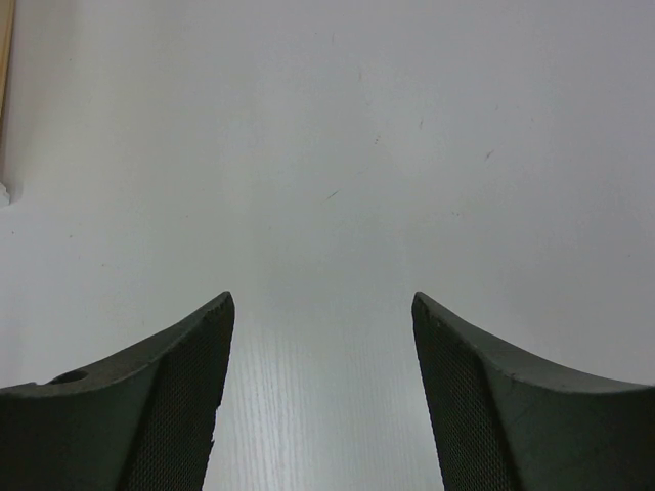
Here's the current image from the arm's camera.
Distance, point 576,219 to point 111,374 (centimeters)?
33.7 centimeters
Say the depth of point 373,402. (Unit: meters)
0.310 meters
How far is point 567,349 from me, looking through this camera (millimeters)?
292 millimeters
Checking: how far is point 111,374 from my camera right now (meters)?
0.076 meters
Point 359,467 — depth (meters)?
0.302 meters
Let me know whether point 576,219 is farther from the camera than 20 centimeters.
Yes
